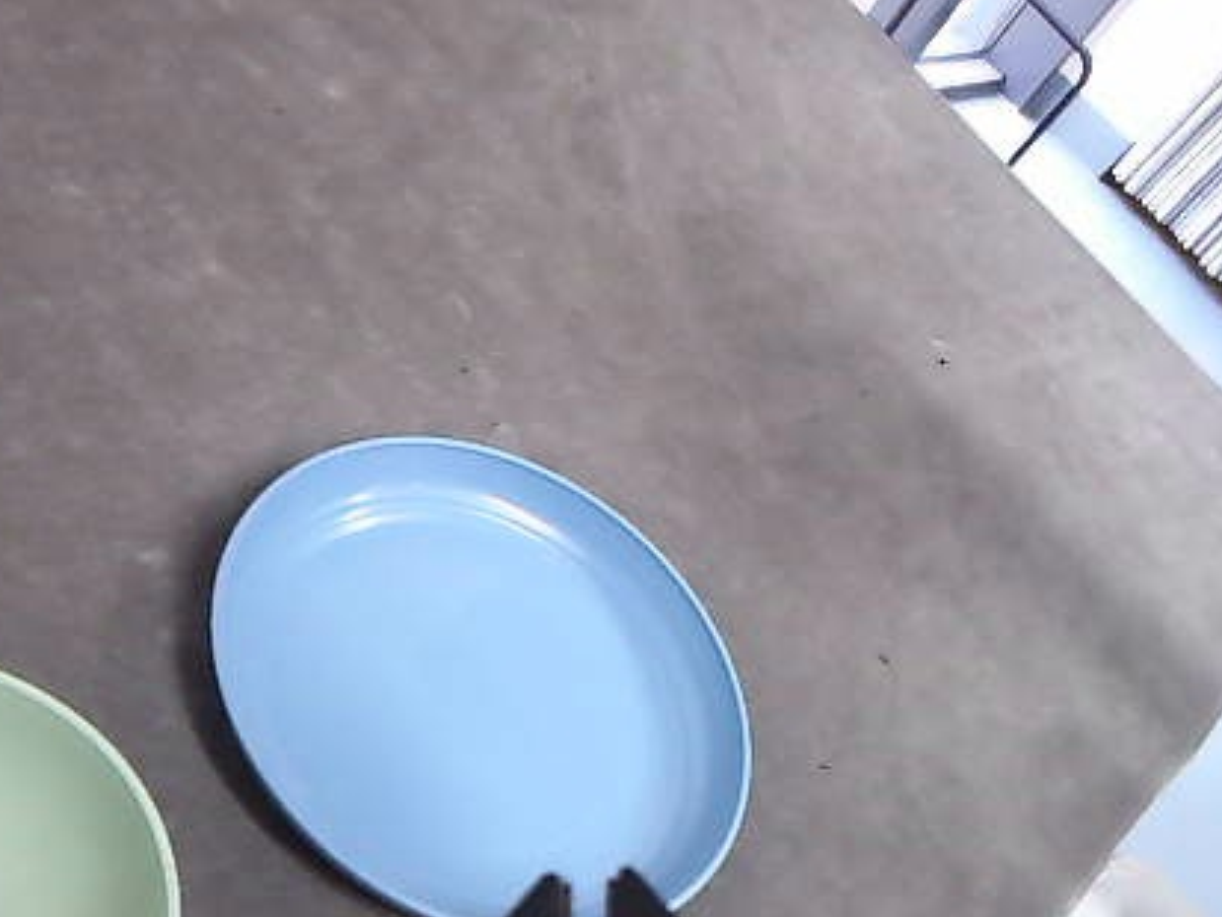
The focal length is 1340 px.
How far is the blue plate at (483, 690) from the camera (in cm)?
45.6
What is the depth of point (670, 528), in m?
0.59
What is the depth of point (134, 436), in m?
0.48
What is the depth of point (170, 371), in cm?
50.3
